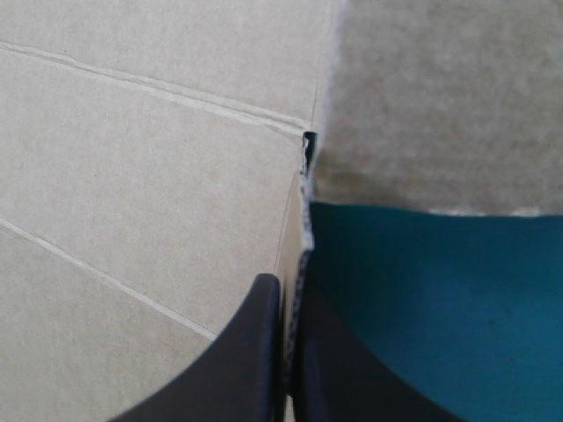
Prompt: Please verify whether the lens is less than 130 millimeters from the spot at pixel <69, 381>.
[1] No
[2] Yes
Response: 1

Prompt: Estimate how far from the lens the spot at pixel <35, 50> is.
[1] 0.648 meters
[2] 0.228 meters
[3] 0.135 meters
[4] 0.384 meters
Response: 2

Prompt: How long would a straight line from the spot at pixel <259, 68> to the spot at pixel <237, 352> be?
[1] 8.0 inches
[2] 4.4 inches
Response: 2

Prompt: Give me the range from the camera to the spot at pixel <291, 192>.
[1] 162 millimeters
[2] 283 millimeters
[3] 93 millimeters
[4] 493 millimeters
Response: 1

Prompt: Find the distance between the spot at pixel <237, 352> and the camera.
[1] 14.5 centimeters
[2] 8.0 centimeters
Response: 2

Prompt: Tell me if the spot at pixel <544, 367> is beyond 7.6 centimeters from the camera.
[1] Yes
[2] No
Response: 1

